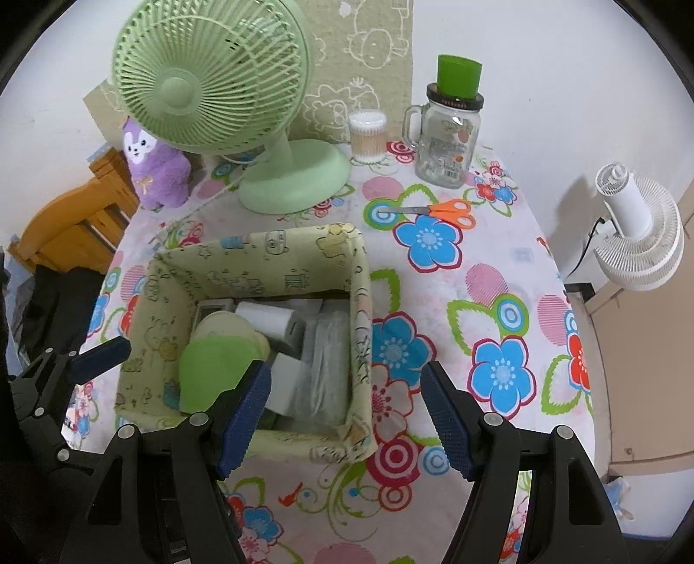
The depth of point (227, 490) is 0.192 metres.
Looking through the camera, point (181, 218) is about 0.375 metres away.
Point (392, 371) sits 0.239 metres from the camera.
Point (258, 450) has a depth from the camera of 0.126 metres.
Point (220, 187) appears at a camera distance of 0.397 metres.
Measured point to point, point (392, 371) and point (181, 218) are 0.402 metres apart.
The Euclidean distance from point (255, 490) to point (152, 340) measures 0.168 metres.
